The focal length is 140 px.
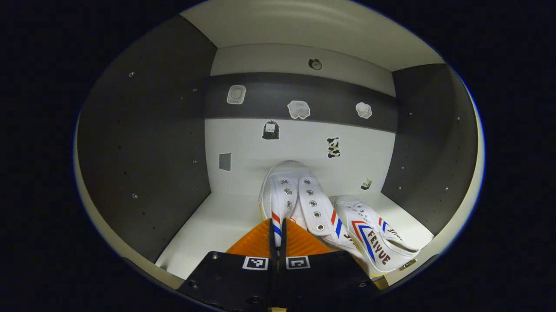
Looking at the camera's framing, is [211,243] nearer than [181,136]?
Yes

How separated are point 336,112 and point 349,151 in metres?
0.10

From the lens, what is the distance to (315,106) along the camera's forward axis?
0.26 meters

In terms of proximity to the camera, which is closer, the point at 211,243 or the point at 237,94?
the point at 211,243

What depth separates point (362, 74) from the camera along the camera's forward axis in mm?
231

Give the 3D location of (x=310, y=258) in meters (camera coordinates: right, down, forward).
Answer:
(0.020, 0.070, 0.061)

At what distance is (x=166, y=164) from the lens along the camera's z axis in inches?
6.37

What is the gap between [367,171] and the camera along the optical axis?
1.009ft

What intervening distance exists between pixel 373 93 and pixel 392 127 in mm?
116

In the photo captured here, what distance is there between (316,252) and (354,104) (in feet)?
1.03

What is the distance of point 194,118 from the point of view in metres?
0.23

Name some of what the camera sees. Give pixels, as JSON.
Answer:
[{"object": "white canvas shoe", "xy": [296, 195]}, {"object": "grey shoe cabinet", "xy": [143, 143]}]

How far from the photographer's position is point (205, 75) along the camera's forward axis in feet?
0.72

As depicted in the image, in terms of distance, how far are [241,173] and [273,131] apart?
12.6cm

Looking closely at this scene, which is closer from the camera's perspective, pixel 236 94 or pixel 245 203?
pixel 236 94

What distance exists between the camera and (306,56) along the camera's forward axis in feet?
0.72

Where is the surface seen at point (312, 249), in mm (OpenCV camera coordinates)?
(25, 77, 78)

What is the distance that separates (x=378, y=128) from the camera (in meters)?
0.27
